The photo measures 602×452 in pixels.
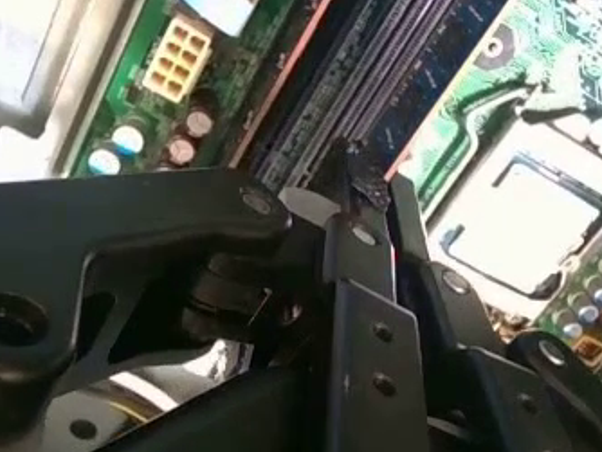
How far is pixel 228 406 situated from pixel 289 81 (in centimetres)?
11.1

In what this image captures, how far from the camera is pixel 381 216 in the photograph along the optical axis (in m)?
0.138

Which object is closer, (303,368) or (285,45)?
(303,368)

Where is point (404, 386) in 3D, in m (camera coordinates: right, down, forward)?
(0.012, 0.019, 0.085)

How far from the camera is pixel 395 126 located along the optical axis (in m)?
0.173

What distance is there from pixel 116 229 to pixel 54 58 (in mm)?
128

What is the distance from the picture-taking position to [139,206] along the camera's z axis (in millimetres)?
97

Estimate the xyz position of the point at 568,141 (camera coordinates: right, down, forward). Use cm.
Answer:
(7.2, -2.3, 18.7)

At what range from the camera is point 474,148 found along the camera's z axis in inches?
7.53

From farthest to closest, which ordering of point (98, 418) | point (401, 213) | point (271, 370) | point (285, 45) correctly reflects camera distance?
point (98, 418), point (285, 45), point (401, 213), point (271, 370)

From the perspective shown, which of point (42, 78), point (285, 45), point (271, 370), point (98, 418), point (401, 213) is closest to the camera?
point (271, 370)

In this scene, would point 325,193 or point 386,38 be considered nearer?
point 325,193

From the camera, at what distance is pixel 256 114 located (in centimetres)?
17.5

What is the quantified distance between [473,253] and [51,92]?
12.9 cm

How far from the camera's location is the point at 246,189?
0.115 meters

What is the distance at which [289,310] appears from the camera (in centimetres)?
11.1

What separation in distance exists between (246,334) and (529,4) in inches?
4.52

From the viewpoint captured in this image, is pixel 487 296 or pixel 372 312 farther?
pixel 487 296

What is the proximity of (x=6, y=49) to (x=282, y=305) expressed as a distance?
13.3 cm

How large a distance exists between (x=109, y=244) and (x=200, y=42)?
0.317ft

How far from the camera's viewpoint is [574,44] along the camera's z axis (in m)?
0.178

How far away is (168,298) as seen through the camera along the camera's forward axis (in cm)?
10.5

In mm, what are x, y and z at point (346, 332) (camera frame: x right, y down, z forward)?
(6, 13, 89)
